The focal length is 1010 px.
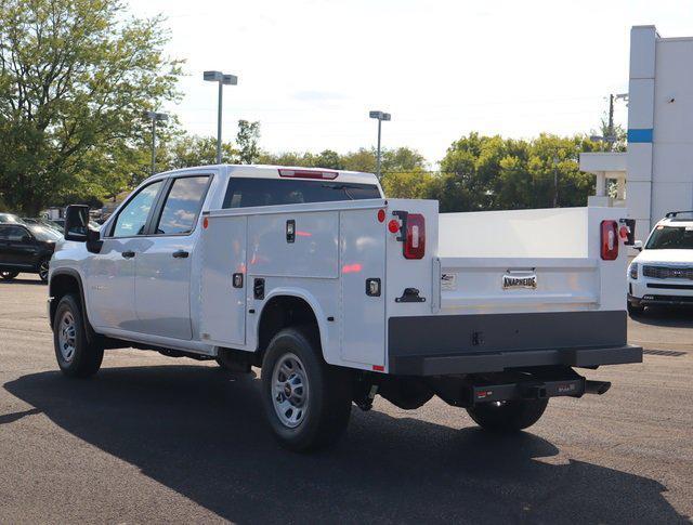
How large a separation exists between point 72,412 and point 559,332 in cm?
415

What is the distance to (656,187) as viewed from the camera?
3878cm

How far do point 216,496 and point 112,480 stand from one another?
2.58 feet

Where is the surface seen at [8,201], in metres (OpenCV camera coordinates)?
(-15.36, -2.75, 45.75)

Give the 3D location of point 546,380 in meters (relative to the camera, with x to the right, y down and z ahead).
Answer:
(1.35, 0.80, 6.83)

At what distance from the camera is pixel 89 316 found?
32.7 feet

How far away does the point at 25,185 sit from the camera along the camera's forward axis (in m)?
44.9

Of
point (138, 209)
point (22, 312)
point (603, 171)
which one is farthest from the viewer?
point (603, 171)

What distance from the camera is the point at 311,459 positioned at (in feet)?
22.7

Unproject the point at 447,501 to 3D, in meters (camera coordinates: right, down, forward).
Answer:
(0.59, 1.39, 5.86)

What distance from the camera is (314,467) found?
6.70m

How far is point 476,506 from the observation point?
5770 mm

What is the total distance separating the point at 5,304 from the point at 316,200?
12547 millimetres

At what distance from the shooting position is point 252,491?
6066 millimetres

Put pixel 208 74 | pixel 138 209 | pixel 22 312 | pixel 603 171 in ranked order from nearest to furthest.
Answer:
pixel 138 209
pixel 22 312
pixel 208 74
pixel 603 171

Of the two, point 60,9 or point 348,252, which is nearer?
point 348,252

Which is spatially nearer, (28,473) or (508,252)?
(28,473)

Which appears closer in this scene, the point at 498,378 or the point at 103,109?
the point at 498,378

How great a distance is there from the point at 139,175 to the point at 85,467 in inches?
1877

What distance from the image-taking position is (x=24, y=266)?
27.5 m

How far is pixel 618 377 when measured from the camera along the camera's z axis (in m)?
10.8

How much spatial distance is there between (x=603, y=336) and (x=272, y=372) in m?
2.37

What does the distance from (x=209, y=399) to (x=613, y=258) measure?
4.05 metres
